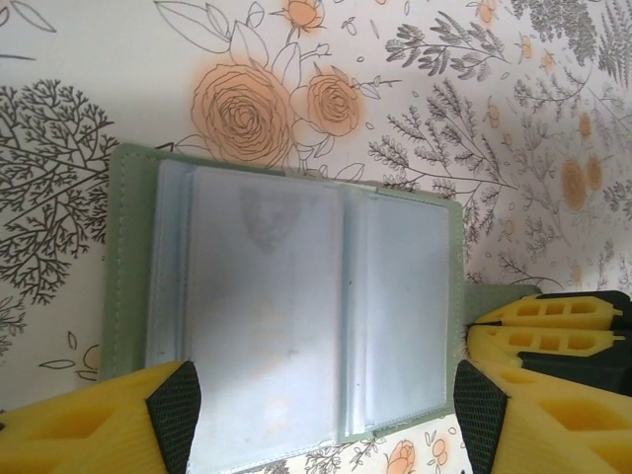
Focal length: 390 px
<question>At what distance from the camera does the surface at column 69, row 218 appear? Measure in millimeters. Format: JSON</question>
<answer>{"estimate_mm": 107}</answer>
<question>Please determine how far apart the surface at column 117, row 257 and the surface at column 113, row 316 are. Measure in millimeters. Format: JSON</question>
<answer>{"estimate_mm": 17}</answer>
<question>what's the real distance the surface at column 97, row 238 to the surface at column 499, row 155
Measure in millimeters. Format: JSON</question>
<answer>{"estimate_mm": 216}</answer>
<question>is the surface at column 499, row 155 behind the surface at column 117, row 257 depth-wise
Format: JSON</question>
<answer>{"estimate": true}</answer>
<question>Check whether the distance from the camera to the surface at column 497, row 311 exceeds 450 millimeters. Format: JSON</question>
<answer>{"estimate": false}</answer>
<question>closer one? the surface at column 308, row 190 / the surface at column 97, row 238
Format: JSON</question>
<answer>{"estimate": "surface at column 97, row 238"}</answer>
